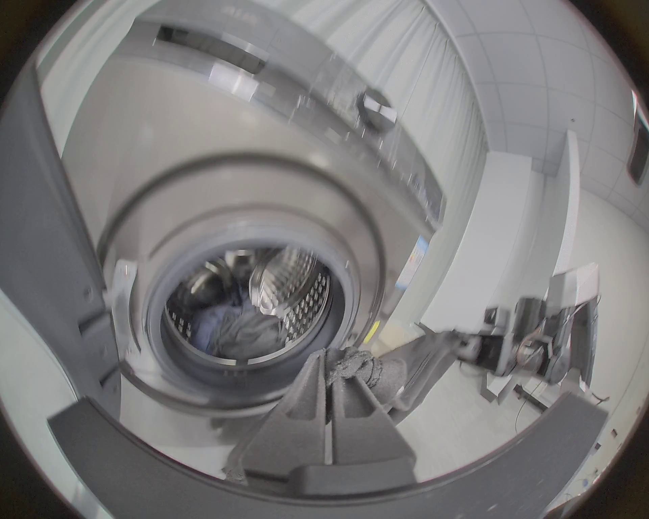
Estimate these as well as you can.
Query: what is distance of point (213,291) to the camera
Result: Somewhere near 45.2 centimeters.
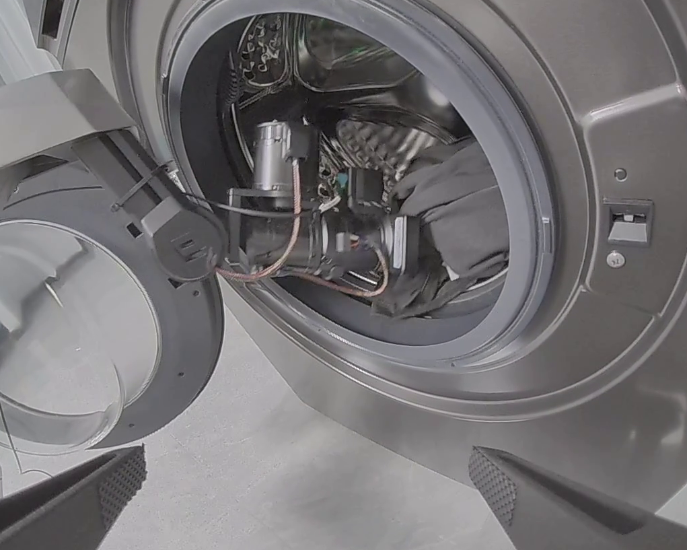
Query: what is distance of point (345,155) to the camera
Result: Somewhere near 57.5 centimeters.
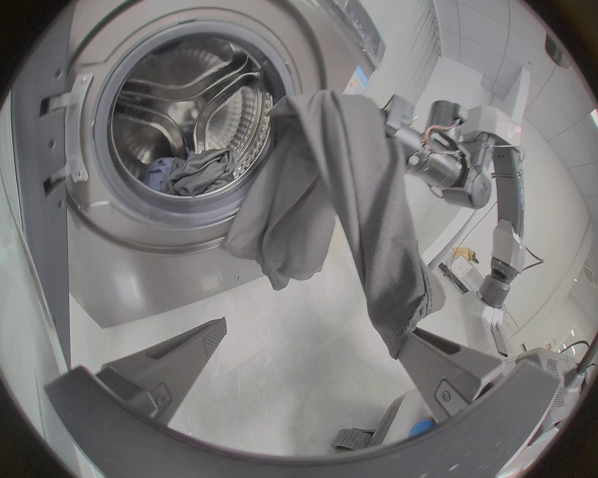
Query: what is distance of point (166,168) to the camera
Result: Somewhere near 29.7 centimeters.
